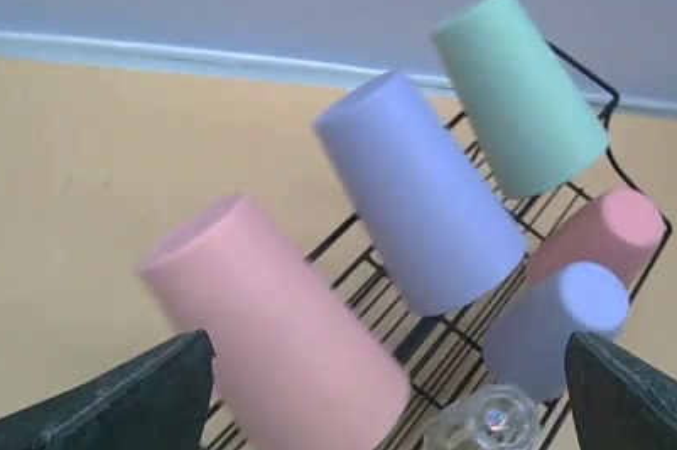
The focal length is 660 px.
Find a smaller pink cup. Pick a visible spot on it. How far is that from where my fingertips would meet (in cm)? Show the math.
Where the fingertips would meet: at (389, 344), depth ≈ 14.9 cm
Smaller pink cup: at (615, 233), depth ≈ 47.1 cm
Forward = object depth − fingertip depth = 47.1 − 14.9 = 32.2 cm
Right of the fingertips ≈ 14.9 cm
Down from the fingertips ≈ -4.4 cm
Total distance = √(forward² + right² + down²) = √(32.2² + 14.9² + (-4.4)²) = 35.8 cm
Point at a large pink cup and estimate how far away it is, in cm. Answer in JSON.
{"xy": [314, 390], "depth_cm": 30.1}
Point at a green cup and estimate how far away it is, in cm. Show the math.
Pixel: (539, 132)
Edges: (462, 11), (565, 180)
Apparent span = √((565 − 462)² + (180 − 11)²) = 198 px
Physical span ≈ 13.1 cm
Depth = focal length × physical span ÷ apparent span = 660 × 13.1 ÷ 198 = 43.7 cm
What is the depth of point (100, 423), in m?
0.10
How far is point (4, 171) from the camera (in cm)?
62.3
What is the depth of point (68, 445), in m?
0.09
